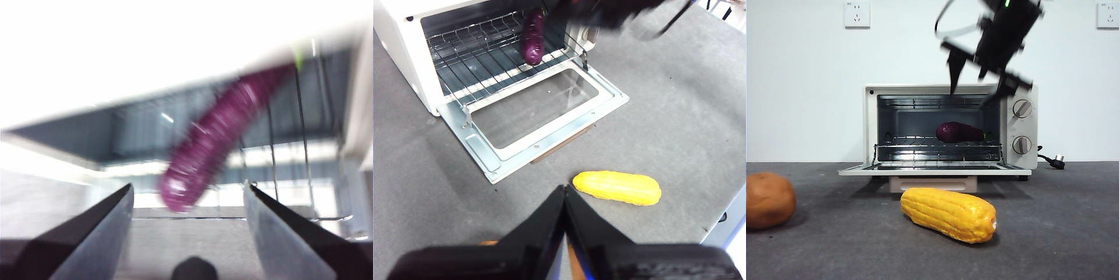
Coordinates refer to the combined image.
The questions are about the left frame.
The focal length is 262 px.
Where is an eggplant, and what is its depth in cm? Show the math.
Location: (212, 137)
Edges: (202, 114), (237, 140)
Span in pixels = √((237 − 202)² + (140 − 114)²) = 44 px
Actual span ≈ 3.2 cm
Distance from the camera = focal length × actual span ÷ span in pixels = 262 × 3.2 ÷ 44 = 19.1 cm
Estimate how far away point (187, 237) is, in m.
0.29
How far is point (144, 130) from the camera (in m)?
0.32
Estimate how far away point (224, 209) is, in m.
0.28
